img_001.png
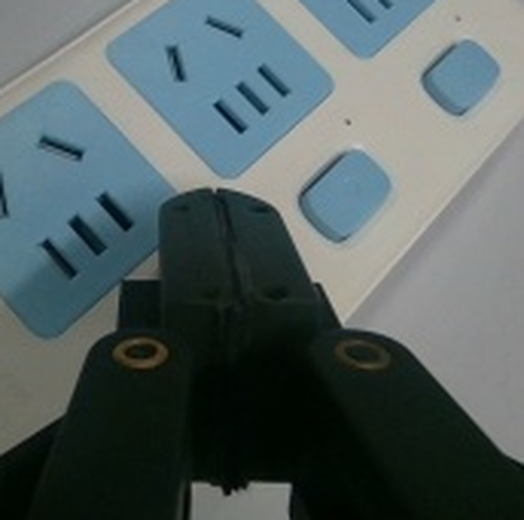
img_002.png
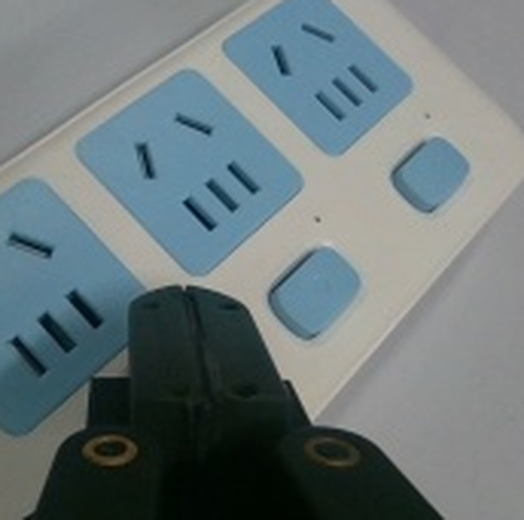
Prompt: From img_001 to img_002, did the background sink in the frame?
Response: Yes

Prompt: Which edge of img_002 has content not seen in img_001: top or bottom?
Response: Top

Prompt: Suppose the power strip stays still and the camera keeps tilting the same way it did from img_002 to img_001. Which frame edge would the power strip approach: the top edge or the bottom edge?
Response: The top edge

